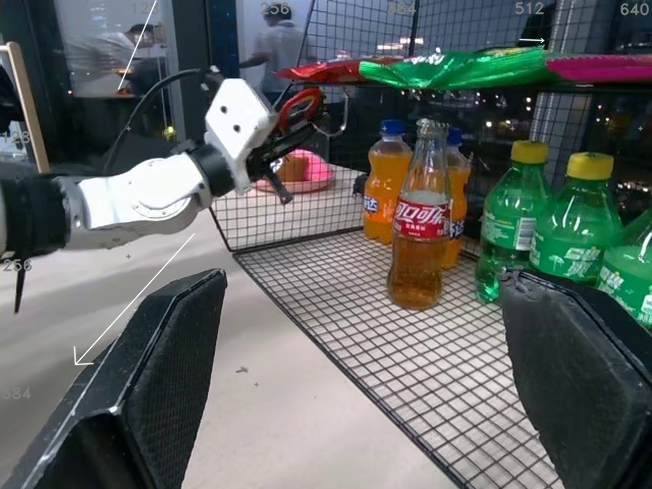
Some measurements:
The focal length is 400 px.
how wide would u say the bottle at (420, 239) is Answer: 0.048 m
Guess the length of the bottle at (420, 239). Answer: 0.174 m
